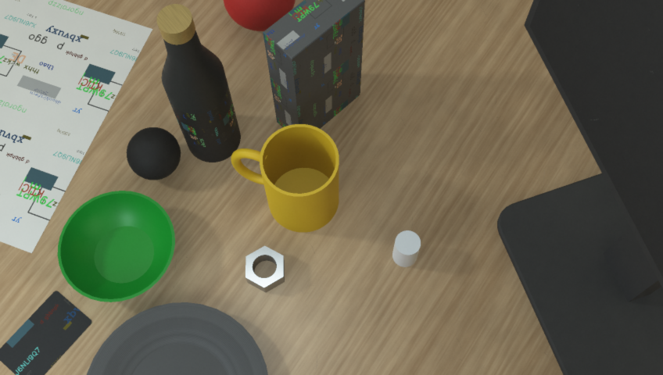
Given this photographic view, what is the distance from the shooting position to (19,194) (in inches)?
33.93

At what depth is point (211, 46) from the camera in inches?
36.69

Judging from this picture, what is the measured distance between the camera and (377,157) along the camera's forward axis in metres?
0.876

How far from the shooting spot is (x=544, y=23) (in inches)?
29.94

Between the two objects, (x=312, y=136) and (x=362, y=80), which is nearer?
(x=312, y=136)

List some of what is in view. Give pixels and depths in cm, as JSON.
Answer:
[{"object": "cylinder", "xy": [406, 248], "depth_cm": 79.1}, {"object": "bowl", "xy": [116, 246], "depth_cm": 83.4}]

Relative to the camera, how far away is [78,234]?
824 mm

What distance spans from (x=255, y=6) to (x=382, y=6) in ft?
0.539

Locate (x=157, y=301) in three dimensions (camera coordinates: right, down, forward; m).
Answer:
(-0.179, 0.118, 0.815)

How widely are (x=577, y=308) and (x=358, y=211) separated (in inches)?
9.64

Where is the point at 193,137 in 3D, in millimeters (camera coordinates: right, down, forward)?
(-143, -52, 820)

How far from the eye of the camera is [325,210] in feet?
2.647

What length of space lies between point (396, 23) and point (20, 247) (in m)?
0.493

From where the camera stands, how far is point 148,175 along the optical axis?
0.833 meters

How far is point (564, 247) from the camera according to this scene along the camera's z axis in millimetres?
824

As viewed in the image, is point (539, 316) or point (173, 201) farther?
point (173, 201)

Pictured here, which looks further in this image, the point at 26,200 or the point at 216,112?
the point at 26,200

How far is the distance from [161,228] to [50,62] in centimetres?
26.1
